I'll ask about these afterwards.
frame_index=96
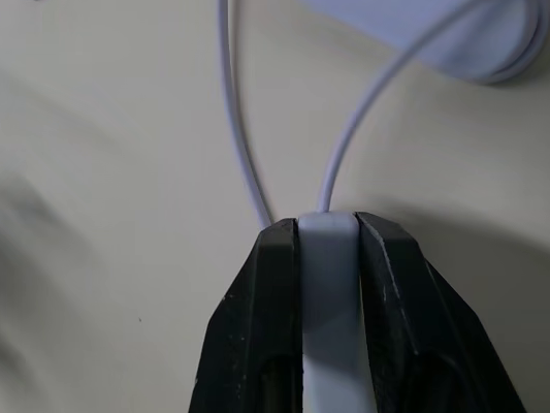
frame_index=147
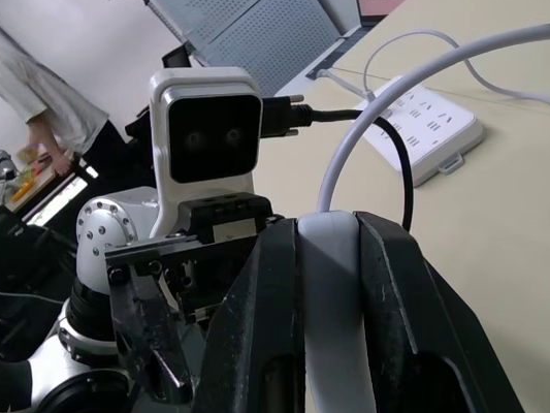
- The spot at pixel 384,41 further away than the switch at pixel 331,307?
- yes
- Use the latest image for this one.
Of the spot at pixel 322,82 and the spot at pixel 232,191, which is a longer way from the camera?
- the spot at pixel 322,82
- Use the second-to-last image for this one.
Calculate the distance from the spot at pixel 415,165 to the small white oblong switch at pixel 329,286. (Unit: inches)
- 1.8 inches
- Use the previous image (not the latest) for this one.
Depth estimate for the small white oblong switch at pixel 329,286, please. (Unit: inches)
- 3.4 inches
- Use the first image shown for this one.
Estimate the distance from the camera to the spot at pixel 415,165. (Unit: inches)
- 4.3 inches
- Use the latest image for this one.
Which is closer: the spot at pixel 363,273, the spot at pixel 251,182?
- the spot at pixel 363,273
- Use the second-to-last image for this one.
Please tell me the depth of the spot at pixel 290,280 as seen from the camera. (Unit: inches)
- 2.7 inches
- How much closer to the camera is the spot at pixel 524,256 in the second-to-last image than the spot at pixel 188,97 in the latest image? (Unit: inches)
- 2.5 inches
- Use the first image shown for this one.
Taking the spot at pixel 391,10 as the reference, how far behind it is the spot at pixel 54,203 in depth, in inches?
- 4.7 inches
